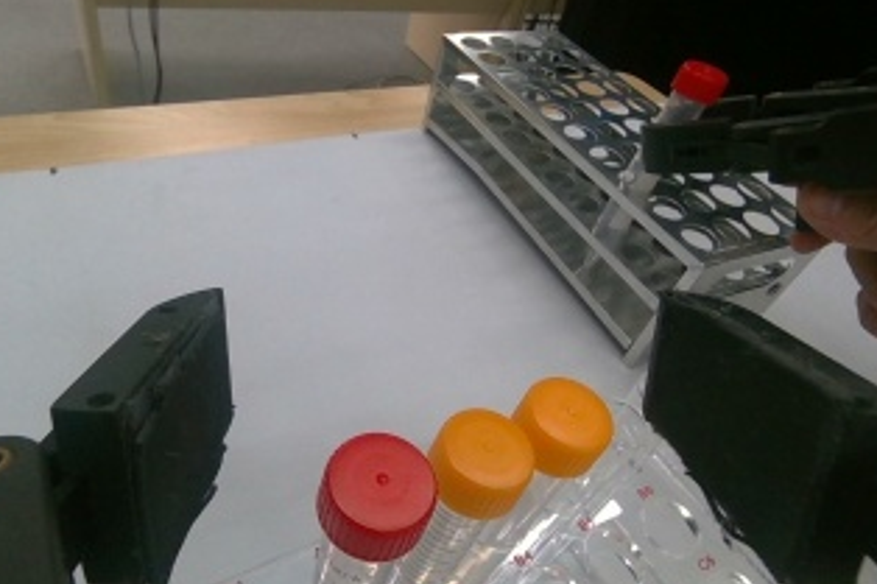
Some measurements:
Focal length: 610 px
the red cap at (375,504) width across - 20 millimeters.
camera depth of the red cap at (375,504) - 105 millimeters.
